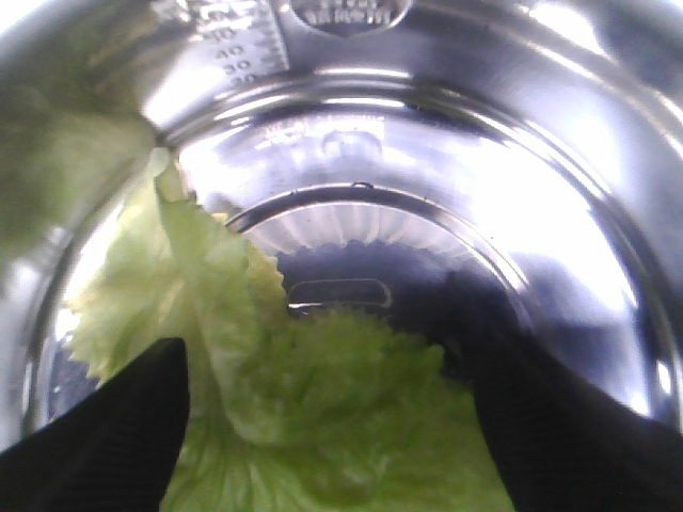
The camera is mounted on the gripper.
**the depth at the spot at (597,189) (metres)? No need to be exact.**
Estimated at 0.14 metres.

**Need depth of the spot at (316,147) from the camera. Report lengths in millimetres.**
It's 154 millimetres away.

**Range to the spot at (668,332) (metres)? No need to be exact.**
Its depth is about 0.13 metres.

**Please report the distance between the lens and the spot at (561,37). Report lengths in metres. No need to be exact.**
0.11 metres or so.

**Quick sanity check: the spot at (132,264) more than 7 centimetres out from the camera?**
Yes

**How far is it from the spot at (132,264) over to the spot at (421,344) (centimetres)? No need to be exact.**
The distance is about 10 centimetres.

